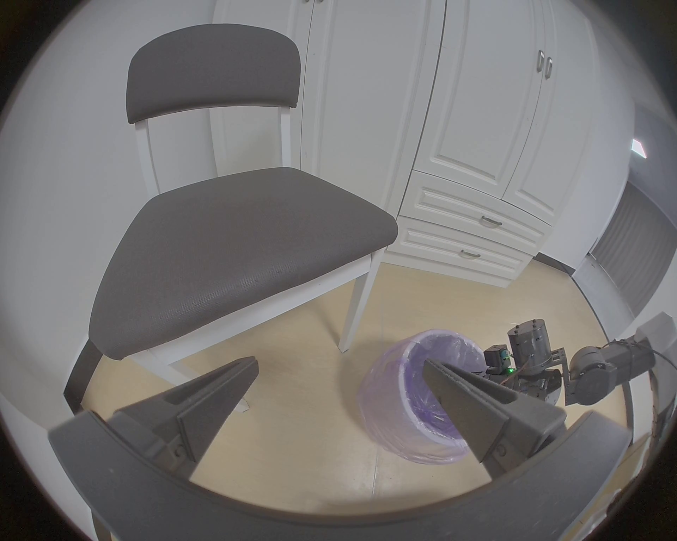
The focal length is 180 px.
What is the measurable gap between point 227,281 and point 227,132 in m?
0.759

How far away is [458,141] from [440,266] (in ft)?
1.876

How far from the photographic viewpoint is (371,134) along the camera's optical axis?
1.672 ft

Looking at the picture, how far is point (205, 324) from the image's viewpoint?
0.417 feet

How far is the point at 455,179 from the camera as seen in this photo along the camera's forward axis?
547 millimetres

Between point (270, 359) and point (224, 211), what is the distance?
44.2cm

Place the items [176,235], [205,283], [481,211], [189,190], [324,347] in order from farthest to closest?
[481,211] → [324,347] → [189,190] → [176,235] → [205,283]

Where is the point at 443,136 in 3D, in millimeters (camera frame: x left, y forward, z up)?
(-348, 464, 448)

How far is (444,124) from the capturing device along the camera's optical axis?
437 mm

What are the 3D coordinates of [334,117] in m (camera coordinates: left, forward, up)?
(0.012, 0.488, 0.503)

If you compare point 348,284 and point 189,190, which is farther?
point 348,284

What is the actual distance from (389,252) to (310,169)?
0.498 meters

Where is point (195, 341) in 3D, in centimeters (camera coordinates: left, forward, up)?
(15.1, 15.6, -7.5)

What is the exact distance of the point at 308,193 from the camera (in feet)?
0.939

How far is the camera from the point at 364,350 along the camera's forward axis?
1.803 feet

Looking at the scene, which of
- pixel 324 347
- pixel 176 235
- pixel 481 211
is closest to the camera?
pixel 176 235

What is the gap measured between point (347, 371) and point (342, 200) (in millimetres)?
461

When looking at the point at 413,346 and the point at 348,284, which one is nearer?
the point at 413,346

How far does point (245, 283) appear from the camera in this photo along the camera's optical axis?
0.466 feet

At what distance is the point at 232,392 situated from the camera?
0.068m

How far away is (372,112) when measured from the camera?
46.0 cm

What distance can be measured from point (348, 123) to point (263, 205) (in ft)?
1.602

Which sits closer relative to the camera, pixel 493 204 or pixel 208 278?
pixel 208 278
